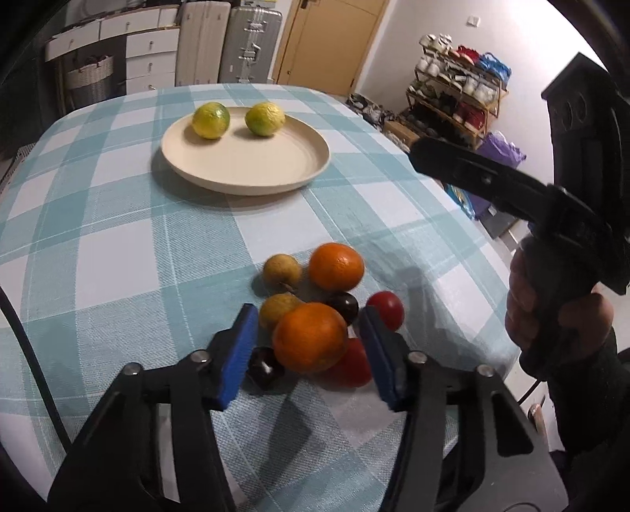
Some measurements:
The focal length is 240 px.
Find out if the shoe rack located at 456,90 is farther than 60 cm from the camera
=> Yes.
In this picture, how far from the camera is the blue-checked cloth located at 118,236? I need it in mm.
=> About 180 mm.
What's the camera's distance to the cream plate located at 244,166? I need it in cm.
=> About 29.1 cm.
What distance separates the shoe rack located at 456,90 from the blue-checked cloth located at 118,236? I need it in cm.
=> About 204.2 cm.
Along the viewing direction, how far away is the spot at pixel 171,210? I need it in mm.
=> About 217 mm.
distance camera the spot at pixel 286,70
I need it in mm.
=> About 2056 mm.
